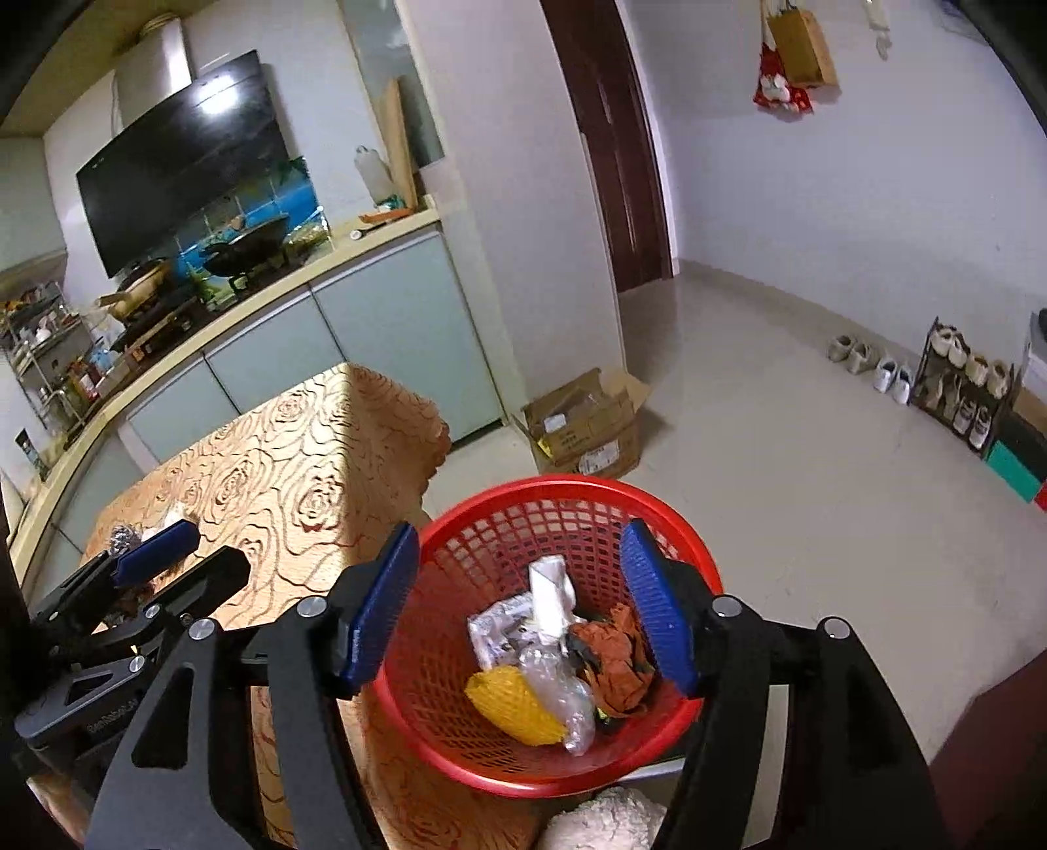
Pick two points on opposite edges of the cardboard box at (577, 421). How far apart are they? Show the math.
True span ≈ 29.7 cm
Edges: (524, 418), (636, 425)
Apparent span = sqrt((636 - 524)^2 + (425 - 418)^2) = 112 px
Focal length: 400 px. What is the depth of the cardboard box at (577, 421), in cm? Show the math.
Depth = focal length * true span / apparent span = 400 * 29.7 / 112 = 106.1 cm
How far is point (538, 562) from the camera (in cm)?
30.9
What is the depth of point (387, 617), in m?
0.085
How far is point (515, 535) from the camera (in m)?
0.295
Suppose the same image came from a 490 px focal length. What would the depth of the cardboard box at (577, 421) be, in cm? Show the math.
Depth = focal length * true span / apparent span = 490 * 29.7 / 112 = 129.9 cm
